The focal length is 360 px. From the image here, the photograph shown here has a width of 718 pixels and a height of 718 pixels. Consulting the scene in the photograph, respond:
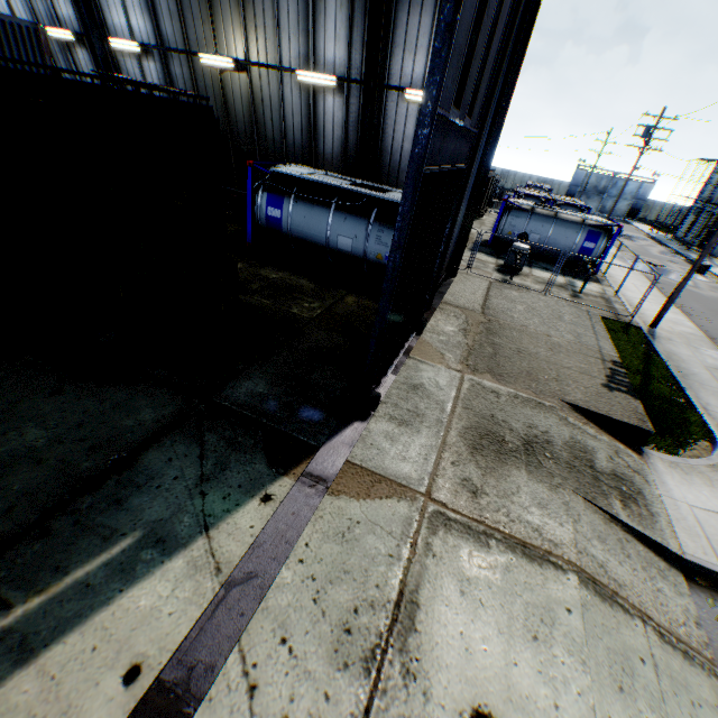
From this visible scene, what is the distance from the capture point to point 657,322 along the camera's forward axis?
15.7 meters

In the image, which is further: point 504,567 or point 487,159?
point 487,159

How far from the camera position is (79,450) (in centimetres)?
540

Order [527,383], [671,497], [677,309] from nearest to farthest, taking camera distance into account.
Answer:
[671,497] → [527,383] → [677,309]

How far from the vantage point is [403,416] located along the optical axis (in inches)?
288

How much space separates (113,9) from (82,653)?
2200 cm

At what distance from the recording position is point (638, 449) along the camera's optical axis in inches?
335

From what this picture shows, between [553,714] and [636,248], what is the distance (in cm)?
4363

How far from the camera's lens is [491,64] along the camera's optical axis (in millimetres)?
7219

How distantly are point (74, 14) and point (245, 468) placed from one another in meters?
22.1

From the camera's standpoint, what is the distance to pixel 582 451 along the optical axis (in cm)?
752

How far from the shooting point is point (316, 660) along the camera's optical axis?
3.79 meters

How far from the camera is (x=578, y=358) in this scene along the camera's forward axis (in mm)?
10953

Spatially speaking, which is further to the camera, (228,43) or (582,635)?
(228,43)

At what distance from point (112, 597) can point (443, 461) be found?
4.99 metres

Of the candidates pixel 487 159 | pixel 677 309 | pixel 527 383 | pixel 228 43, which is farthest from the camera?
pixel 677 309

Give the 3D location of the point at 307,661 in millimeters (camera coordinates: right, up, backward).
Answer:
(-536, -3176, -3771)

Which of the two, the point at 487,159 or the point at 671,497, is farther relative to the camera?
the point at 487,159

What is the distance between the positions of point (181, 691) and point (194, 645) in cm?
36

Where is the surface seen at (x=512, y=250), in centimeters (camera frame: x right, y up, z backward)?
(838, 593, -1966)

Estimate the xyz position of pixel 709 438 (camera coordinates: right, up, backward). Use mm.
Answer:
(9407, -2122, -9633)

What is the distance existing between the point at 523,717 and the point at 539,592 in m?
1.42

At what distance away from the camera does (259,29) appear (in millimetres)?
13148
